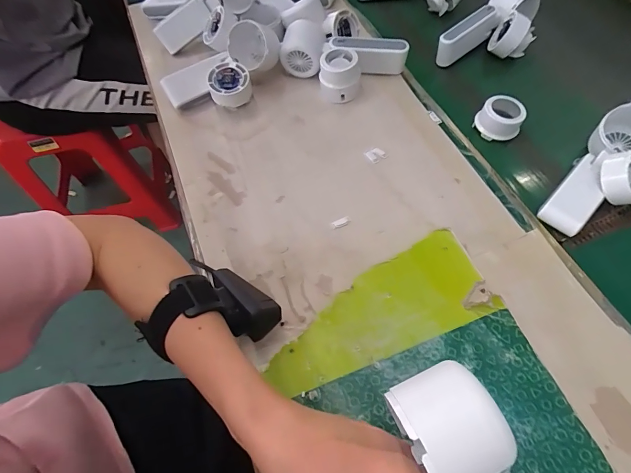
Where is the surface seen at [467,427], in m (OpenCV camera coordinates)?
(0.079, 0.099, 0.188)

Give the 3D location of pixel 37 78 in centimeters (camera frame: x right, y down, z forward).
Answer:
(-57.8, -32.8, 75.2)

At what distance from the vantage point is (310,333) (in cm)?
33.4

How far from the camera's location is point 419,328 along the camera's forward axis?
0.334m

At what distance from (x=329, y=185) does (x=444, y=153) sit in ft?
0.475

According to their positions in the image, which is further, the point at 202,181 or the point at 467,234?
the point at 202,181

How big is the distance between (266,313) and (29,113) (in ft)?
2.826

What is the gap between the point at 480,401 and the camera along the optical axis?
190 mm

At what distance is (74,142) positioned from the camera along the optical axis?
2.987 feet

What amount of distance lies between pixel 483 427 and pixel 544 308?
195 millimetres

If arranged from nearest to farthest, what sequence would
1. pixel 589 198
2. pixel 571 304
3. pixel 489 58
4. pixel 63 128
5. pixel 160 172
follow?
pixel 571 304 → pixel 589 198 → pixel 489 58 → pixel 63 128 → pixel 160 172

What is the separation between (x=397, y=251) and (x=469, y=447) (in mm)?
211

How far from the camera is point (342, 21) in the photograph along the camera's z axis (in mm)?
487

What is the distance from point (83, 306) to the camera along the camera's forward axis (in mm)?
1044

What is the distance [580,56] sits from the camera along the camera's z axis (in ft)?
1.677

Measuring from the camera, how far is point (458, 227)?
385mm

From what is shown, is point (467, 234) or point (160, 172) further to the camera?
point (160, 172)

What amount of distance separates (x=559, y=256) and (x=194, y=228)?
380 millimetres

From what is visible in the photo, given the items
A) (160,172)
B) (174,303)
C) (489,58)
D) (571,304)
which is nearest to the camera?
(174,303)

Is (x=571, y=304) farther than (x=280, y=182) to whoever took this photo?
No

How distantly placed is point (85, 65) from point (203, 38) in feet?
1.391

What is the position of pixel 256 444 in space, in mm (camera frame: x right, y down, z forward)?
(-33, 114, 200)

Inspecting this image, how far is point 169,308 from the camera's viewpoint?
257mm
